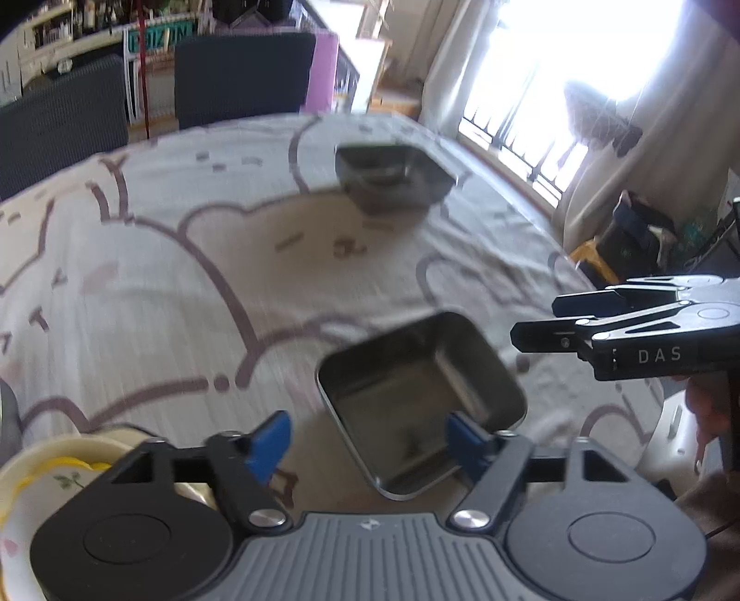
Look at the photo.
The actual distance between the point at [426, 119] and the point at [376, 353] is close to two thousand seven hundred millimetres.
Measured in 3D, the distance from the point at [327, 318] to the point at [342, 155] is two hundred twenty-five millimetres.
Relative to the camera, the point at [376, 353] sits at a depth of two hundred fifty-seven millimetres.
